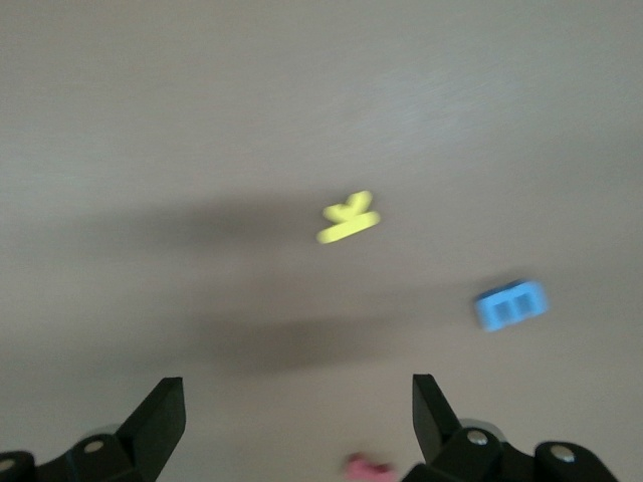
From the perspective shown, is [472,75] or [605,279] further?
[605,279]

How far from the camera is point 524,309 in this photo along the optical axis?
0.806ft

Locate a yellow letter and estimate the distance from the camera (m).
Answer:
(348, 219), 0.235 m

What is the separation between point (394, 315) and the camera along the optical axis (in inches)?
9.98

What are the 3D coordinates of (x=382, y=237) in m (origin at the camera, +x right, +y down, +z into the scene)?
(0.037, -0.003, 0.244)

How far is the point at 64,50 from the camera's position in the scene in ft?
0.742

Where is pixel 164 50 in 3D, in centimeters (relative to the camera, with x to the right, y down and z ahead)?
(-9.3, -11.2, 22.5)

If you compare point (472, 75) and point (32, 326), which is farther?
point (32, 326)

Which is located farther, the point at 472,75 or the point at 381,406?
the point at 381,406

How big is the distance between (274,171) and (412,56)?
10.4cm

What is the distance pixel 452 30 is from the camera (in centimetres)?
22.0

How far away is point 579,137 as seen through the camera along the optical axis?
9.05 inches

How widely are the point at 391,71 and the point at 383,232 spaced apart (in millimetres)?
95

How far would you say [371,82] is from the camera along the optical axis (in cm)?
22.7

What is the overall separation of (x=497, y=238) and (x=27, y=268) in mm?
304

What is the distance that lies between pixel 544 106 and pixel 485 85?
0.037 meters

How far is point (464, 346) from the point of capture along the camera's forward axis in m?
0.257

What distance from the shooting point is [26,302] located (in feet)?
0.841

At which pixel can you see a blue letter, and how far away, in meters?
(510,304), 0.244 meters
